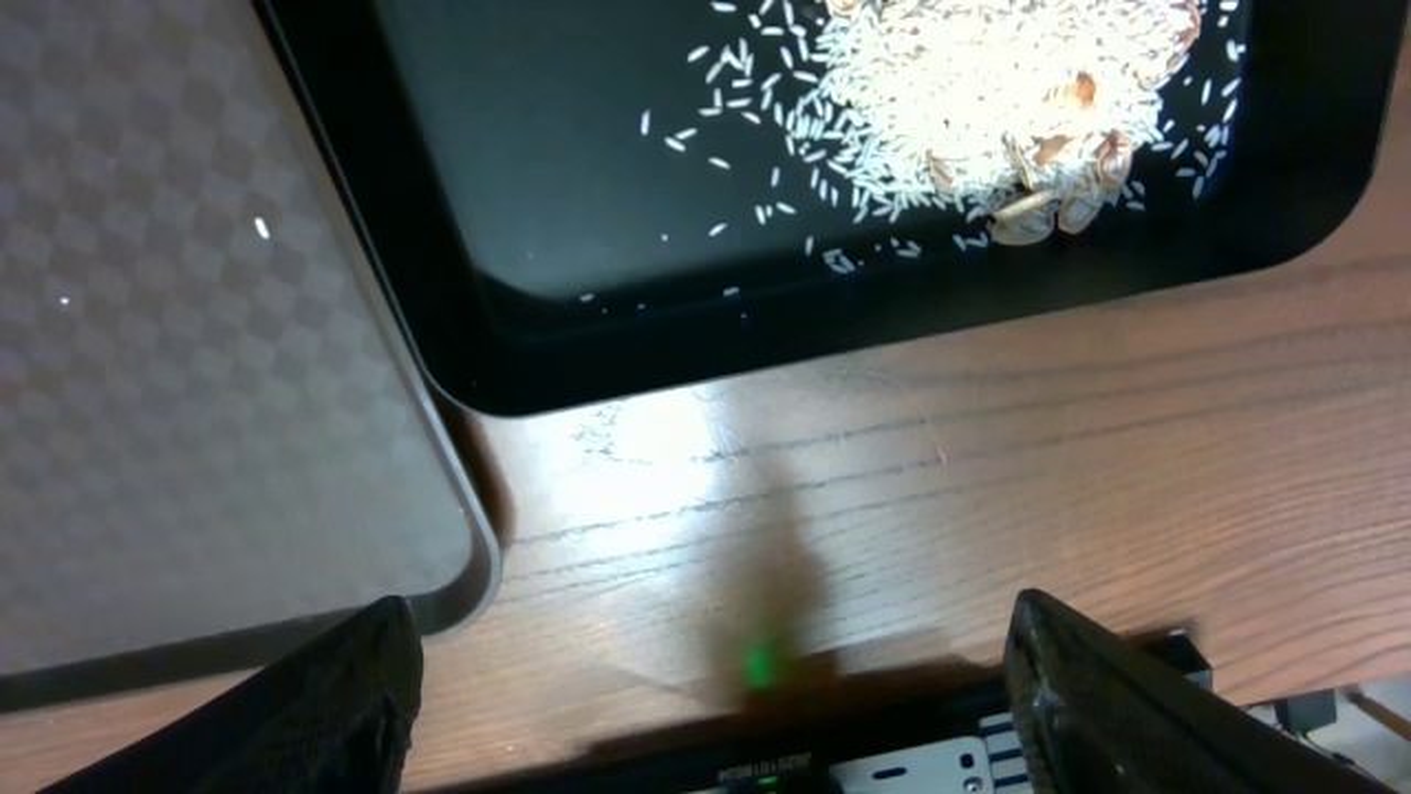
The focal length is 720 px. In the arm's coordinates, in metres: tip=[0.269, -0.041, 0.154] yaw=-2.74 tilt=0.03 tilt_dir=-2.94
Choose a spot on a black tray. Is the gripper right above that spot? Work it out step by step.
Black tray: at (501, 173)
Going straight down, the gripper lands at: (686, 290)
Gap right in the picture ≈ -0.059 m
Gap up in the picture ≈ 0.039 m
Picture right, in the arm's axes = (cos(yaw), sin(yaw)) = (cos(-2.74), sin(-2.74)) = (-0.920, -0.391)
Picture up, in the arm's axes = (-sin(yaw), cos(yaw)) = (0.391, -0.920)
Move = gap right × picture right + gap up × picture up = -0.059 × (-0.920, -0.391) + 0.039 × (0.391, -0.920) = (0.070, -0.013) m
Goal = tip + move = (0.269, -0.041) + (0.070, -0.013) = (0.339, -0.054) m
Distance to move = √(0.070² + (-0.013)²) = 0.071 m
Lined up (within 0.02 m)? 0.071 ≥ 0.02, so no
